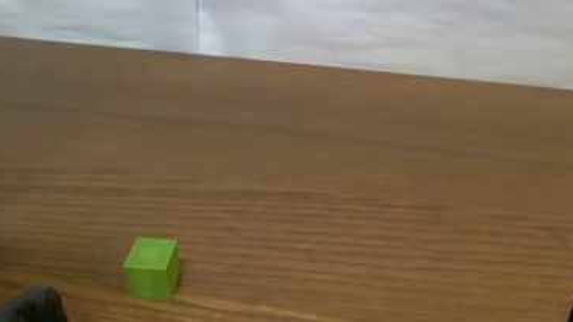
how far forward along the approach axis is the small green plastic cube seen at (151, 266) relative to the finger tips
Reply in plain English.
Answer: Measured along the approach axis, the fingertips are short of the small green plastic cube seen at (151, 266) by 14.5 cm.
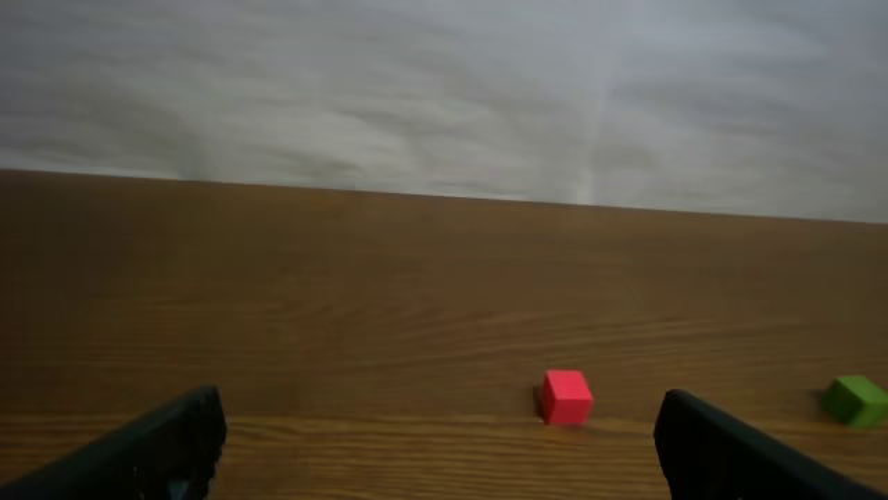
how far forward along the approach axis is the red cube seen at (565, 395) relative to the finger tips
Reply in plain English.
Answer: Measured along the approach axis, the fingertips are short of the red cube seen at (565, 395) by 16.2 cm.
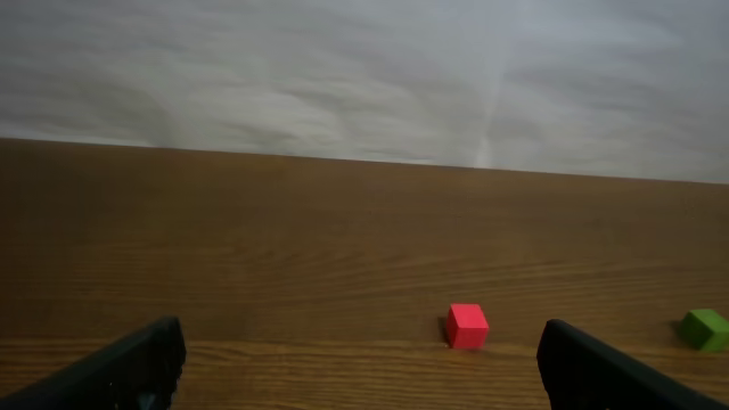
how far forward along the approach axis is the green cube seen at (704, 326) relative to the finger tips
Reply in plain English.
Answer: Measured along the approach axis, the fingertips are short of the green cube seen at (704, 326) by 18.7 cm.
